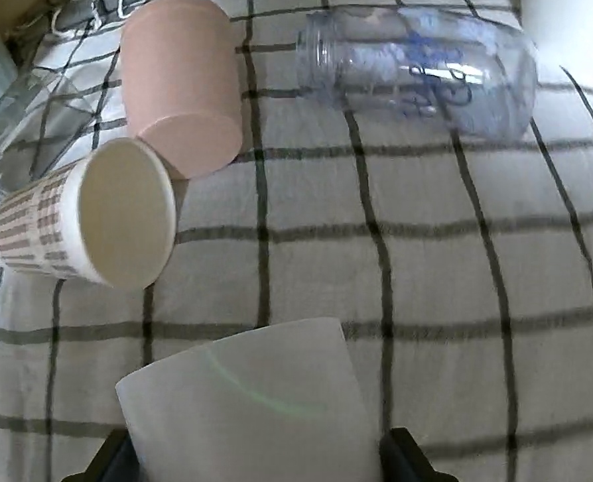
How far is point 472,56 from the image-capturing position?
0.556 ft

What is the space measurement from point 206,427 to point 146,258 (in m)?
0.127

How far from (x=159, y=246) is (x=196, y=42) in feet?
0.382

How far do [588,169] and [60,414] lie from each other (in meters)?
0.338

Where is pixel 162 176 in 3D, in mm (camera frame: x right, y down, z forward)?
(-68, -35, 203)

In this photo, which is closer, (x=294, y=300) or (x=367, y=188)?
(x=294, y=300)

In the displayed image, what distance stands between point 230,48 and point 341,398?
0.207m

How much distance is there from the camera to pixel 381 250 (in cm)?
19.5

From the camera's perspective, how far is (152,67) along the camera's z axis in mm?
198

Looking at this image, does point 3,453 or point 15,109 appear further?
point 15,109

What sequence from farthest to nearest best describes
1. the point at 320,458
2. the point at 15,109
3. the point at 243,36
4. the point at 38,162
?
the point at 243,36
the point at 38,162
the point at 15,109
the point at 320,458

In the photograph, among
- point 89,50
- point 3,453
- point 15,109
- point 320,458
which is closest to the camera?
point 320,458

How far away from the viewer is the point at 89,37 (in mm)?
347

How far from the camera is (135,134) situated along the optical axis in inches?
7.42

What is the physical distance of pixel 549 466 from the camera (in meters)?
0.137

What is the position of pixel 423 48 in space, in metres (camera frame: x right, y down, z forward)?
(0.061, -0.095, 0.175)

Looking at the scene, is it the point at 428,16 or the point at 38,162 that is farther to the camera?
the point at 38,162

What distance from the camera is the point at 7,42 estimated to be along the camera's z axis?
33.3 cm

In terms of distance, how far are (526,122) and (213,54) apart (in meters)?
0.167

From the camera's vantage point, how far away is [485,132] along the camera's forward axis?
19.5 cm

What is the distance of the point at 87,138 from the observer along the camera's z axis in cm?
26.8

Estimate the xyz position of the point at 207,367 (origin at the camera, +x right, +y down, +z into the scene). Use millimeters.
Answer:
(-19, 26, 81)

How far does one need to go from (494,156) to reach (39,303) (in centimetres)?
27.8
